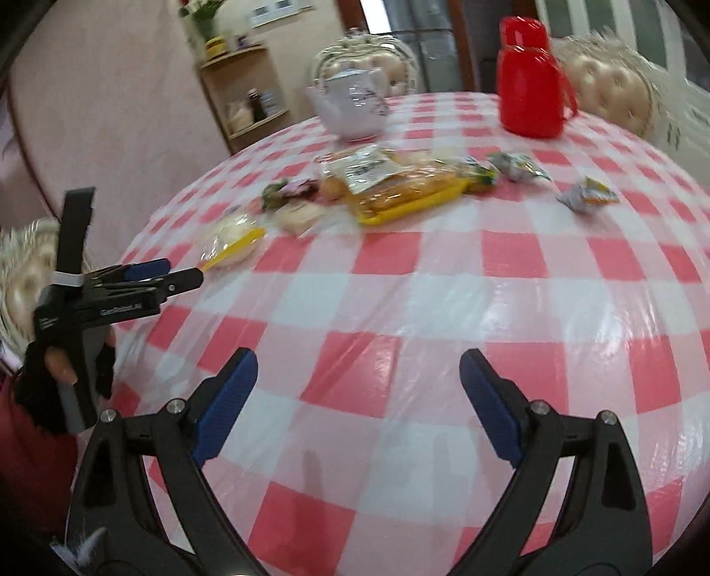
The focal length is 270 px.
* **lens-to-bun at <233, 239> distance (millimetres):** 259
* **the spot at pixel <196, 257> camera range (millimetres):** 331
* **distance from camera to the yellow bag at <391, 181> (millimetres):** 253
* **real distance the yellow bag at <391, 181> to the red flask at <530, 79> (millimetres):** 355
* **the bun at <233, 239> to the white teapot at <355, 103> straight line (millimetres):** 344
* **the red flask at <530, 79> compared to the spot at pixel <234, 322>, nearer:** spot at pixel <234, 322>
